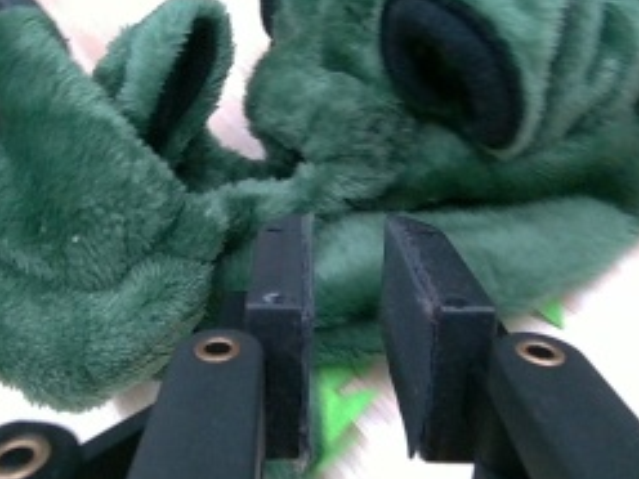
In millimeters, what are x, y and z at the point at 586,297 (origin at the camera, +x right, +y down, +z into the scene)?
(81, 17, 175)

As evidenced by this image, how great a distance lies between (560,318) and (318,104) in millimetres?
97

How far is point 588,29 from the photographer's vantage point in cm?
14.5

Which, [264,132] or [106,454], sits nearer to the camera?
[106,454]

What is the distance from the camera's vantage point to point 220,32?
0.523ft

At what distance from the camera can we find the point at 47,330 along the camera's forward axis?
0.432 feet

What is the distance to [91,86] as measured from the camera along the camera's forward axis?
13.6 cm

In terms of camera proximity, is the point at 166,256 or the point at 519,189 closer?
the point at 166,256

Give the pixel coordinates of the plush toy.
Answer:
(465, 75)

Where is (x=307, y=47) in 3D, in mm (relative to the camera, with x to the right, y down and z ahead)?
(-4, -63, 182)

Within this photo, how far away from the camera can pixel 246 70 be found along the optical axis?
24.1 cm

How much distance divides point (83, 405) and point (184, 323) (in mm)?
32

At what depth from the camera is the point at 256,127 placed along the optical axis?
0.636 feet

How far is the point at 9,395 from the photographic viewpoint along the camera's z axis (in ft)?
0.55

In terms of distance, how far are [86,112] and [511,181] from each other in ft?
0.40

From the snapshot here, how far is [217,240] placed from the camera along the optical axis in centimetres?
15.1

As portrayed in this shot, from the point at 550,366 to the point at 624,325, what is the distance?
120 millimetres
